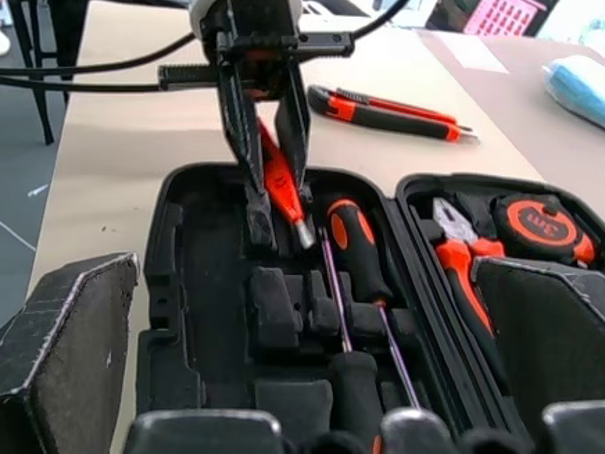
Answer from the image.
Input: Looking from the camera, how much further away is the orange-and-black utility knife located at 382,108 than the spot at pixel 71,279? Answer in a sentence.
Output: The orange-and-black utility knife located at 382,108 is 17.0 inches farther back.
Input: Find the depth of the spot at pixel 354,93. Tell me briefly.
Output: Roughly 19.9 inches.
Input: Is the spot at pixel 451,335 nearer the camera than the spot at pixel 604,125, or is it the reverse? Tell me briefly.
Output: The spot at pixel 451,335, it seems.
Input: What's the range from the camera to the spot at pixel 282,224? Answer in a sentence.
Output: I'd estimate 13.1 inches.
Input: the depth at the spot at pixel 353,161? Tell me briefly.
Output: 17.7 inches, roughly.
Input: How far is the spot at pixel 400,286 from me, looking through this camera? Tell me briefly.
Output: Roughly 11.8 inches from the viewpoint.
